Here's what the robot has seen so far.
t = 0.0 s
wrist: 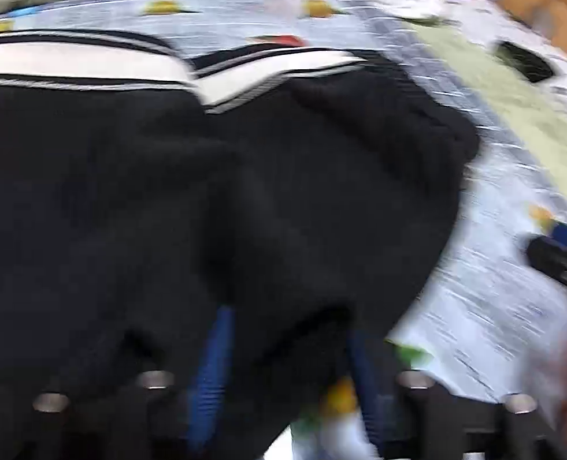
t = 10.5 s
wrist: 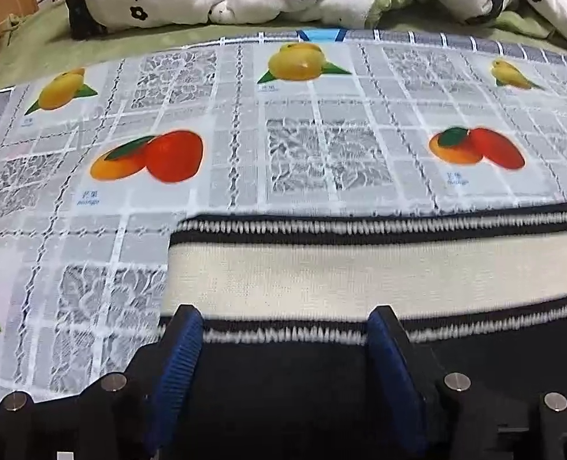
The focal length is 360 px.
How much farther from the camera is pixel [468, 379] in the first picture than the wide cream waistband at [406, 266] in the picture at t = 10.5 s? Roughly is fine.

41 mm

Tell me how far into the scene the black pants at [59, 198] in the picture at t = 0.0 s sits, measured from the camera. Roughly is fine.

142 mm

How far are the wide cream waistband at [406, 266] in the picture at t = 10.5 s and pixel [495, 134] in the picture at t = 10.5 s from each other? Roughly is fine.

206 mm

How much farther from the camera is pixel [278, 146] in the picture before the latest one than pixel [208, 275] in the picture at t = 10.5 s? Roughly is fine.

110 mm

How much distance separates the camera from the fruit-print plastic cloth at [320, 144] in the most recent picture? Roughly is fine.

241 mm

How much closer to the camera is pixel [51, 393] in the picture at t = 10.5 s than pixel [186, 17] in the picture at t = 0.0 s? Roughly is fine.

260 mm

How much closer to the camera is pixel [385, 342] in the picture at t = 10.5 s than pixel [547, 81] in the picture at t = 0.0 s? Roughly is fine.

573 mm

